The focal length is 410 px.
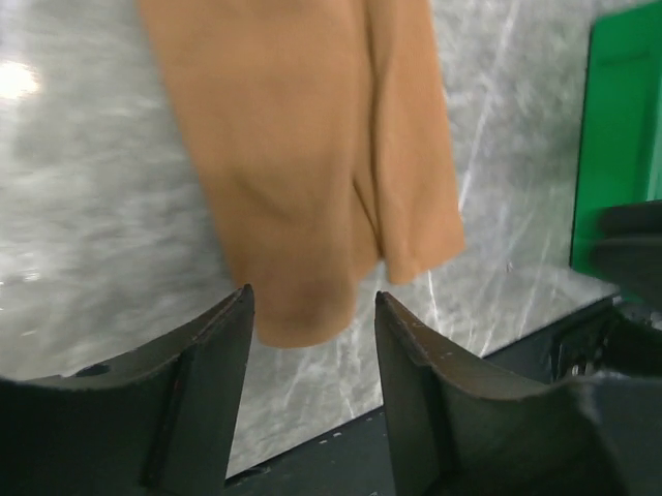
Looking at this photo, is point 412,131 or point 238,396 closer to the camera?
point 238,396

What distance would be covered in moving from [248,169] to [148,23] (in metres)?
0.07

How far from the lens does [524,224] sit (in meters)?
0.34

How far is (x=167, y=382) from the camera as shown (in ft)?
0.24

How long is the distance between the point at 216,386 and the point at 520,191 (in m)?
0.30

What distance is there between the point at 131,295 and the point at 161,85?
9.6 cm

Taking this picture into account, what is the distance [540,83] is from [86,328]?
34.7cm

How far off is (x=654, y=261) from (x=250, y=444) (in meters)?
0.22

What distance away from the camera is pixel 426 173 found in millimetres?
245

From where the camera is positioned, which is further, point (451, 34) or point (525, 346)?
point (525, 346)

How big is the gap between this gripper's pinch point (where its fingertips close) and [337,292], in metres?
0.06

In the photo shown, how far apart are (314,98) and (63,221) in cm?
12.9

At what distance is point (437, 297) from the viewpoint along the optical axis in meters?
0.30

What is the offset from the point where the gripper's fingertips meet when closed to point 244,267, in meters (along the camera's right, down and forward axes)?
(-0.037, -0.009, 0.056)

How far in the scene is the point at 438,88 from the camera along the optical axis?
242 millimetres

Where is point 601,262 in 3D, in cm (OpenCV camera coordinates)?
(10.3, 0.5, 15.1)

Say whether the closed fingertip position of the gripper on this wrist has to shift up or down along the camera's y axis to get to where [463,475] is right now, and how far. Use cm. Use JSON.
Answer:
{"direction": "down", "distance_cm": 1.6}

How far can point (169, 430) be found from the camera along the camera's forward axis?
7.5 centimetres

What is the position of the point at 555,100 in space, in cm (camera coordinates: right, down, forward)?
(18.5, -12.3, 32.8)

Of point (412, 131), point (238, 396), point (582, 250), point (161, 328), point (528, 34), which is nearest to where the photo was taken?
point (238, 396)

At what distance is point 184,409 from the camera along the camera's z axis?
0.269ft

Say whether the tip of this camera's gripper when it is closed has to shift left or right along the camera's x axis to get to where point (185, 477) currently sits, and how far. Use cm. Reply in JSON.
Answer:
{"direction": "left", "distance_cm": 2.4}

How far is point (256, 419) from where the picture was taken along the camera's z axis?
0.24 meters

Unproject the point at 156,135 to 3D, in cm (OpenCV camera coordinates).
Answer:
(-7.7, -5.1, 18.0)

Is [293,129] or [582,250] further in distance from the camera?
[582,250]

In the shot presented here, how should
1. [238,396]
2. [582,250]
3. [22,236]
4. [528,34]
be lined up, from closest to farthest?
1. [238,396]
2. [22,236]
3. [528,34]
4. [582,250]

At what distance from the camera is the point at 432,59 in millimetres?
238
